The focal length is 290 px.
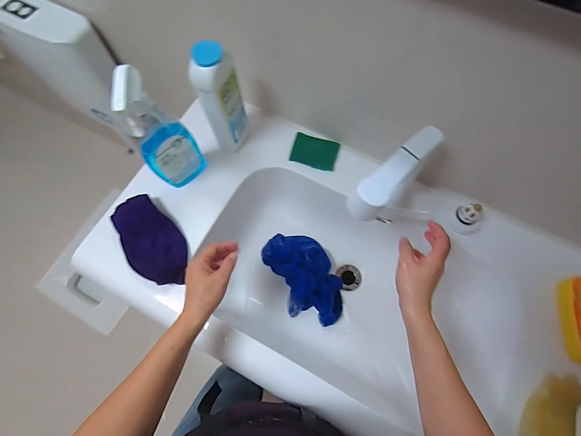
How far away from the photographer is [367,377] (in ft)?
1.923

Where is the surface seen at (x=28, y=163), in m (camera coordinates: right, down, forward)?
(-1.539, -0.319, 1.716)

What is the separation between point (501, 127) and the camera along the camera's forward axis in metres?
0.516

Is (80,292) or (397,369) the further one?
(80,292)

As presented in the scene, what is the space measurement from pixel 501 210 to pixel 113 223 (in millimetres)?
748

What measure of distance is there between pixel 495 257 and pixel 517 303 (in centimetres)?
8.6

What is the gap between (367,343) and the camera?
62.5cm

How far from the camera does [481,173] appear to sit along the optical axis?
0.568m

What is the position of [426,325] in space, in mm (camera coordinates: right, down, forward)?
(189, 149, 406)

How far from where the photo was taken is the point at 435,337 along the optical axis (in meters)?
0.402

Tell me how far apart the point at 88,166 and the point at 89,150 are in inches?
3.95

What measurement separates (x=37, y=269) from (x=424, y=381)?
210.2cm

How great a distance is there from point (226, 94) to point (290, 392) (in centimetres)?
51.8

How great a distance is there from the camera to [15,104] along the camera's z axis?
5.251 feet

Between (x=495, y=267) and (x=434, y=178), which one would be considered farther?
(x=434, y=178)

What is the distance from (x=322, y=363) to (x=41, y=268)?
6.169ft

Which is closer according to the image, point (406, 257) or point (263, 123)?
point (406, 257)

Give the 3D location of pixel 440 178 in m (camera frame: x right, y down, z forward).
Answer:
(0.315, -0.083, 0.613)

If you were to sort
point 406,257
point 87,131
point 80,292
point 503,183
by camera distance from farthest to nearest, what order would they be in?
point 87,131
point 80,292
point 503,183
point 406,257

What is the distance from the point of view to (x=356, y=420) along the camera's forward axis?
47.7 centimetres

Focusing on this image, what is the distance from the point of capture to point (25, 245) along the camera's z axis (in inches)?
66.16

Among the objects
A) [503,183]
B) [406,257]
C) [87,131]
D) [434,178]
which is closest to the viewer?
[406,257]

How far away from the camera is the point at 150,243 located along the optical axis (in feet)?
1.721
